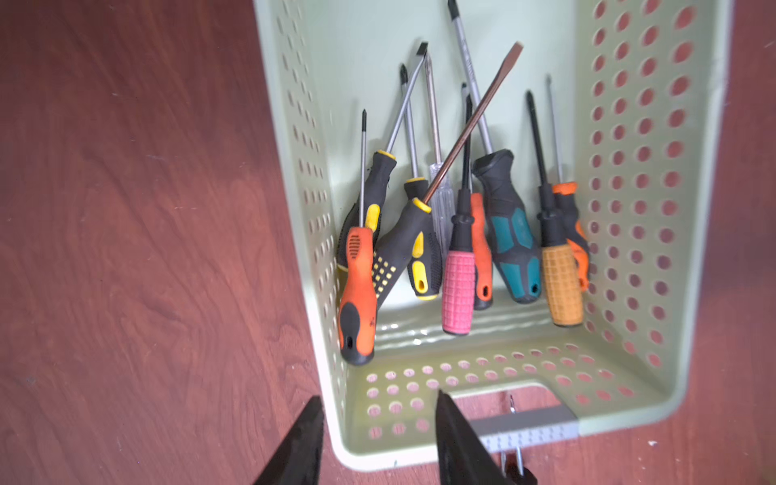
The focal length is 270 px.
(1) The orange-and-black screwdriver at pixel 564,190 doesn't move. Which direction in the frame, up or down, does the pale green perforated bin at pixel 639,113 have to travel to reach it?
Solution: down
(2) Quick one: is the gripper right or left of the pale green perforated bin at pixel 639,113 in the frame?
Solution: left
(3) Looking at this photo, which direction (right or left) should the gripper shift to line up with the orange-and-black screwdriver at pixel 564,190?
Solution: right
